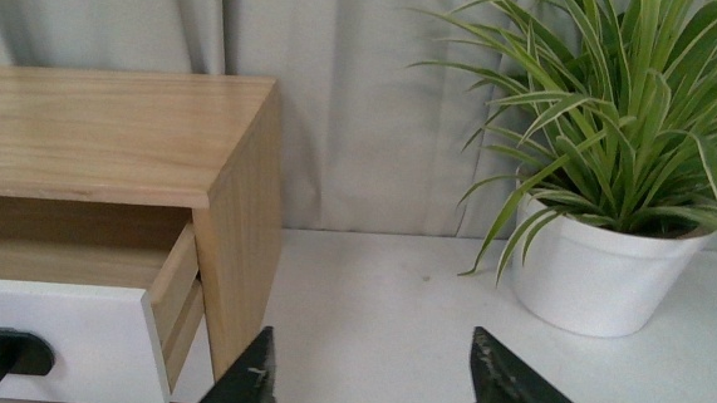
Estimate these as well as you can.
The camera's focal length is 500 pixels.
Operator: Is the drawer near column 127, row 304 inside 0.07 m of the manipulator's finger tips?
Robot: no
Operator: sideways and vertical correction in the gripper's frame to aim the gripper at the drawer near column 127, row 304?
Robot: left by 0.099 m and down by 0.078 m
